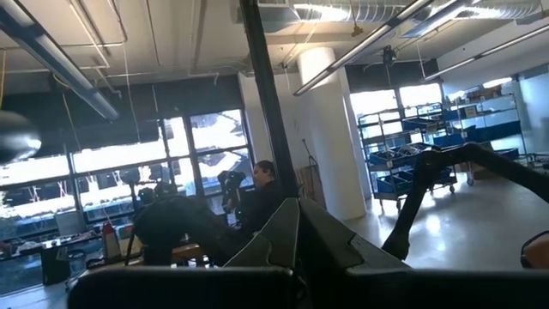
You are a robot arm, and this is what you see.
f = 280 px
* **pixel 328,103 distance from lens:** 4.72 m
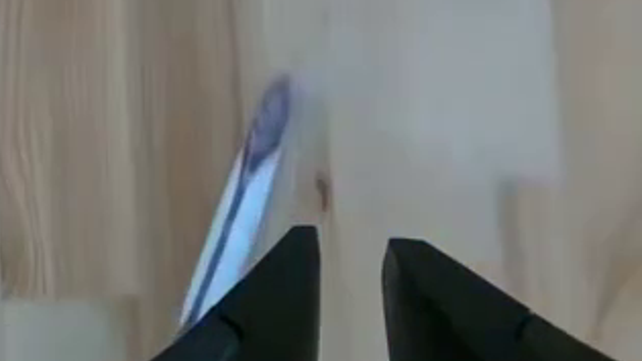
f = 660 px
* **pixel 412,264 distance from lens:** 0.09 m
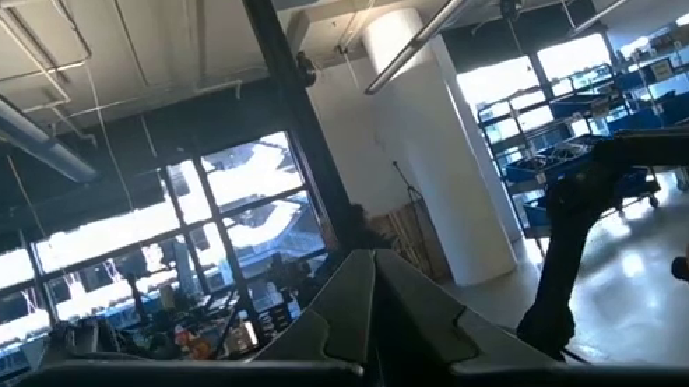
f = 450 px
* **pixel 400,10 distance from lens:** 4.54 m
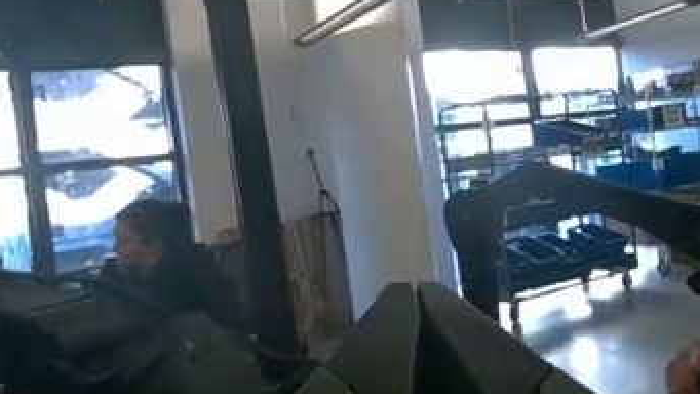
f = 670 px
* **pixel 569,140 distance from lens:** 5.57 m
